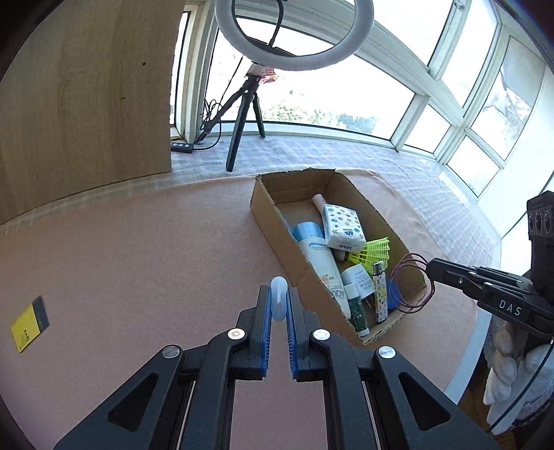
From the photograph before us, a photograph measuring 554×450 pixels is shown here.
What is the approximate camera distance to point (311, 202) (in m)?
0.384

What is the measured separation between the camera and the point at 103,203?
26.6cm

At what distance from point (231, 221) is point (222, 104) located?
0.903ft

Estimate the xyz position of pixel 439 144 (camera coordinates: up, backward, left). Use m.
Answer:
(0.670, -1.116, -1.180)

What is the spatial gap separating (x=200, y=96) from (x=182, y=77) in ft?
0.208

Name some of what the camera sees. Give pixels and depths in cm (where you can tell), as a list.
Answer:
- cardboard box (267,208): 27.9 cm
- cord (412,287)
- pink cloth (156,260): 24.2 cm
- small pale translucent bottle (278,294): 11.5 cm

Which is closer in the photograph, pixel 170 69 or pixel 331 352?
pixel 331 352

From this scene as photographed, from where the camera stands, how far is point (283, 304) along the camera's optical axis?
0.367ft

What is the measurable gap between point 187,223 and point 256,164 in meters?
0.214

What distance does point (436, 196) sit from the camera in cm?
67.6

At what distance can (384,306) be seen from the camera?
250 millimetres

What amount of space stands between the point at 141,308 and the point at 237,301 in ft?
0.381

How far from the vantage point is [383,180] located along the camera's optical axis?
1.793 ft

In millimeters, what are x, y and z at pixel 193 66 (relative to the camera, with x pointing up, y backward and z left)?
(329, -292, 165)

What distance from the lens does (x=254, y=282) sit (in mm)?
263

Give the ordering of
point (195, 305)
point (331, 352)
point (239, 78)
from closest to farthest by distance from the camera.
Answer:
point (331, 352) → point (195, 305) → point (239, 78)

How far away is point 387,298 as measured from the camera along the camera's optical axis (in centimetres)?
26.7

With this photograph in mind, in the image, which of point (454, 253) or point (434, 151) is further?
point (434, 151)
